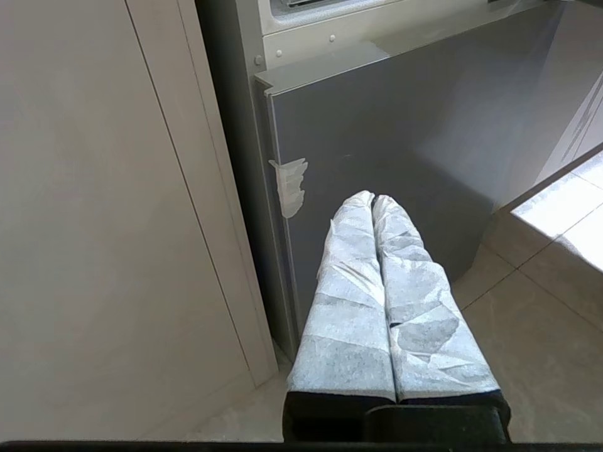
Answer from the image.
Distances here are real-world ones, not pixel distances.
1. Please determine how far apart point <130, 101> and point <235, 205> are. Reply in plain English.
About 22.2 centimetres.
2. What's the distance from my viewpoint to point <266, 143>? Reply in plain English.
About 51.9 centimetres from the camera.
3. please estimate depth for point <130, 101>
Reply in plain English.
The camera is 45.4 centimetres from point <130, 101>.
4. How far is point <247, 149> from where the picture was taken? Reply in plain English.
Somewhere near 56.9 centimetres.
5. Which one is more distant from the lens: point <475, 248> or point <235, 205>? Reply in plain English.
Point <475, 248> is the farther one.
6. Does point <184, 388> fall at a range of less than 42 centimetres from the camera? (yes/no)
no
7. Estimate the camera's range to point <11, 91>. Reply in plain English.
Roughly 39.1 centimetres from the viewpoint.
